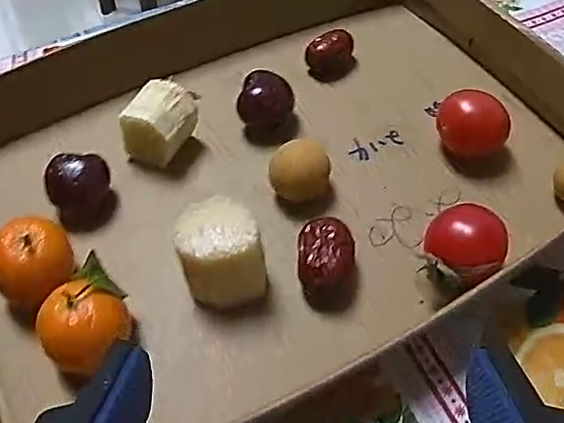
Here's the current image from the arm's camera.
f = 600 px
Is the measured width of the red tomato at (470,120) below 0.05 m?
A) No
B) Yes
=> B
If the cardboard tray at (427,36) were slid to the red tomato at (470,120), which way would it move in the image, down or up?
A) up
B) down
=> B
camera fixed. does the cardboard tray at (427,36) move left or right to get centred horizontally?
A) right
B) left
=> B
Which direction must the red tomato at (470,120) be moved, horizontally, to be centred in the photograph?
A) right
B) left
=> B
